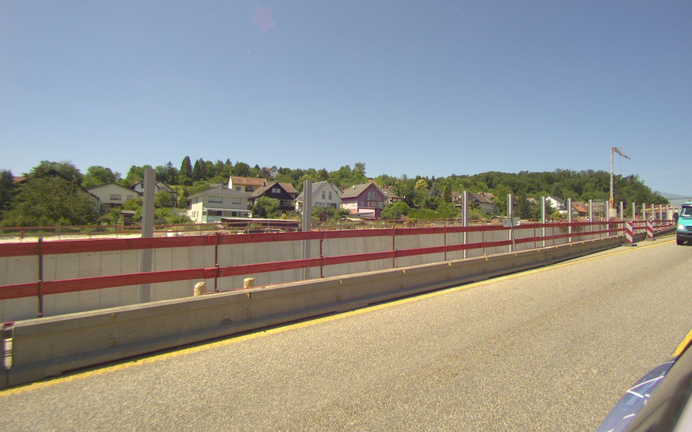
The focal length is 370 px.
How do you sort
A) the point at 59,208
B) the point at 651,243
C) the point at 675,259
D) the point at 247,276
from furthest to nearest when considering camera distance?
the point at 59,208 → the point at 247,276 → the point at 651,243 → the point at 675,259

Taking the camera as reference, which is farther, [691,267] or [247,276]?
[247,276]

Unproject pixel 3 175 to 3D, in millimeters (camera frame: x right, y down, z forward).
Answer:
(-51211, -5853, 54624)

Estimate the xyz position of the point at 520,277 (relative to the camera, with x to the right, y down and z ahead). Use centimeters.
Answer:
(411, 139, 876)

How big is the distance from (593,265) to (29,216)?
5979 centimetres

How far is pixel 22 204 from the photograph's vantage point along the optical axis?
4564 centimetres

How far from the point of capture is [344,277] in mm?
40732

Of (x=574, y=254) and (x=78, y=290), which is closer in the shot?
(x=574, y=254)

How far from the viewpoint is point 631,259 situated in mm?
12270

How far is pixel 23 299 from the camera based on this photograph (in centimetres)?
2377

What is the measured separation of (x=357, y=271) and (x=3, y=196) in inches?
2133

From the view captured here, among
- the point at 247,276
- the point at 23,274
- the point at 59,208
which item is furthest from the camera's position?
the point at 59,208

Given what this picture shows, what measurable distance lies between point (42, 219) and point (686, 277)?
55.7m

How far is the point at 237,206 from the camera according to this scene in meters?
79.8

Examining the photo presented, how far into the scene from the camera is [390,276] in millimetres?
43505

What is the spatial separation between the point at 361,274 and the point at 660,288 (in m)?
35.5

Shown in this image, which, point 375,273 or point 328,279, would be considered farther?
point 375,273

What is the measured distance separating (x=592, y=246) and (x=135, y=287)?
29327mm

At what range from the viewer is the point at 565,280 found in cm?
830

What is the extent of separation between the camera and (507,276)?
348 inches

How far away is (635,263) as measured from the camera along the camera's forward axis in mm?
11410

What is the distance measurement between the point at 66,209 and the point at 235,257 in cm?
3207

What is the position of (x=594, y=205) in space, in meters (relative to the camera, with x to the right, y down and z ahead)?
(21.60, -0.88, 32.24)
